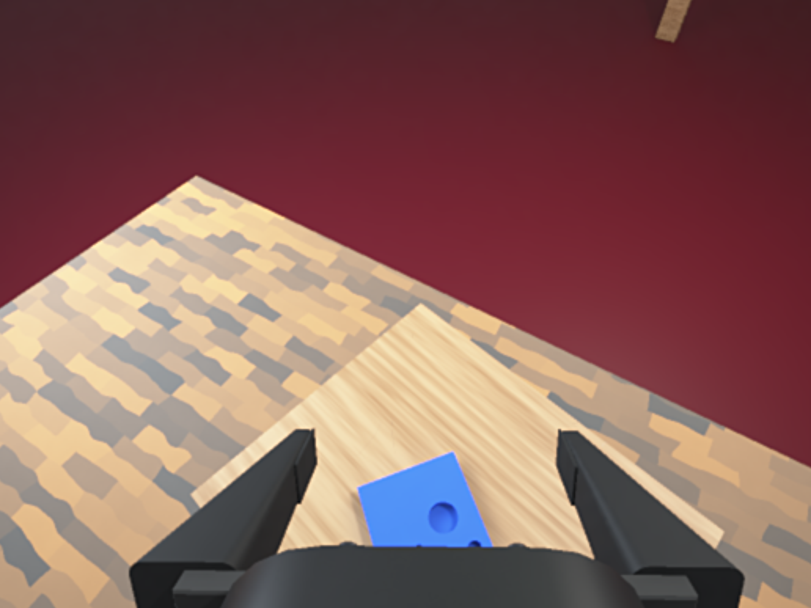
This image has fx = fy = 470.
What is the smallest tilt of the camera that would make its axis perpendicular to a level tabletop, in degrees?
Approximately 38 degrees
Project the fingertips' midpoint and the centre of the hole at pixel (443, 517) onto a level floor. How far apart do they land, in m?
Approximately 0.05 metres
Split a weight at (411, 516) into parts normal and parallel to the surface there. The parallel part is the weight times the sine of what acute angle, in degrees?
Approximately 0 degrees
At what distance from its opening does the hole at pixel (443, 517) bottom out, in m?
Approximately 0.01 metres
